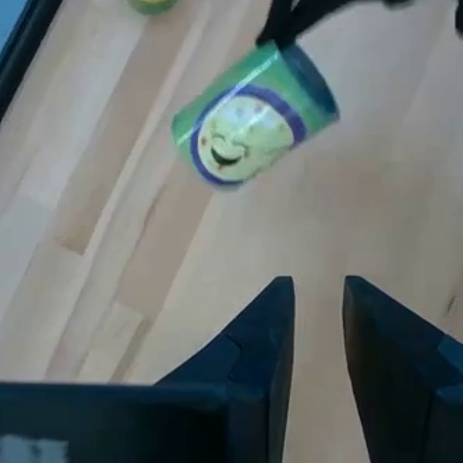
Would the green can @ [267, 106] remain out ahead of the end effector after it moves 10 cm forward? Return a boolean. true
How much higher or lower than the tool line is the green can @ [267, 106], as seen by the wrist camera? up: 2.7 cm
What side-to-side motion aligns the claw with the green can @ [267, 106]? left: 1.4 cm
